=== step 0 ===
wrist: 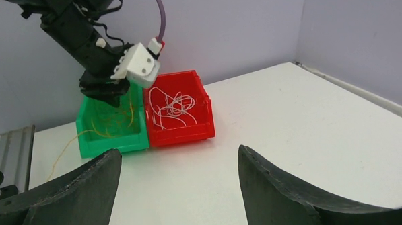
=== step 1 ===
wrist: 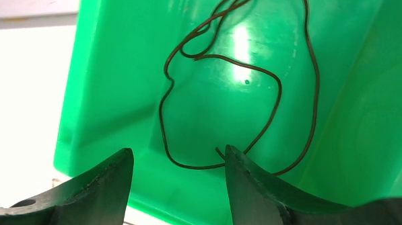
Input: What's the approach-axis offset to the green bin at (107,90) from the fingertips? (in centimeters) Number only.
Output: 1.9
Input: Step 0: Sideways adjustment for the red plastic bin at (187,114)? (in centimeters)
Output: right: 0.4
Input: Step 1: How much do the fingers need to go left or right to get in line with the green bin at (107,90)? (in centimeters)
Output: left: 3.7
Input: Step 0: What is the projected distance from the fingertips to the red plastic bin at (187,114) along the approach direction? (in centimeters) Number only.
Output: 28.7
